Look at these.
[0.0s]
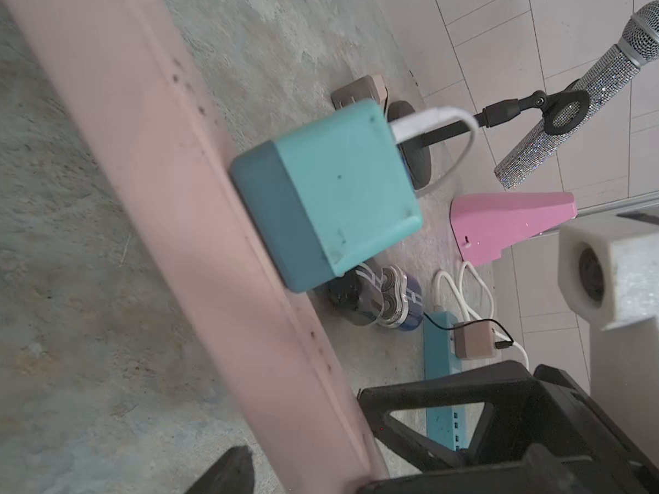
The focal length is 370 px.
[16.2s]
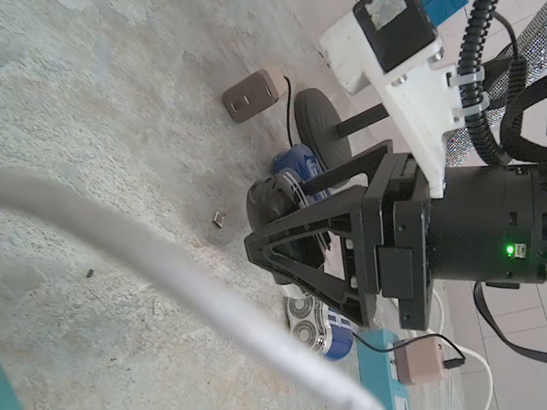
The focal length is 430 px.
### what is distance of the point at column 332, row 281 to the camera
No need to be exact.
24 cm

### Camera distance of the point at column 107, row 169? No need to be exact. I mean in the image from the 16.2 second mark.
23 cm

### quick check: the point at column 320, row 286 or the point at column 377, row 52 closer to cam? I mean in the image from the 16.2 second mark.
the point at column 377, row 52

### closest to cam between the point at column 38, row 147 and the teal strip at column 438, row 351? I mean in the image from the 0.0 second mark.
the point at column 38, row 147

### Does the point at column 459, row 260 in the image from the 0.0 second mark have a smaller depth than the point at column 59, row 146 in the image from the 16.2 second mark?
no

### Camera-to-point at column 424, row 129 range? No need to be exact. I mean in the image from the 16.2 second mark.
20 cm

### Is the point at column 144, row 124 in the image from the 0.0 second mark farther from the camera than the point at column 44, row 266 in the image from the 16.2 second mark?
no

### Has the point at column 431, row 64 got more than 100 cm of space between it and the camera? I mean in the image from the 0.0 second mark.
no

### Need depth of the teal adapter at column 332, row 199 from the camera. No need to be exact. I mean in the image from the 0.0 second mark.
10 cm

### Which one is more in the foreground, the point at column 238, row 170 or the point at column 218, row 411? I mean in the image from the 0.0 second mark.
the point at column 238, row 170

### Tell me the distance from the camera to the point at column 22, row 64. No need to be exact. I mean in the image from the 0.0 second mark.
16 cm

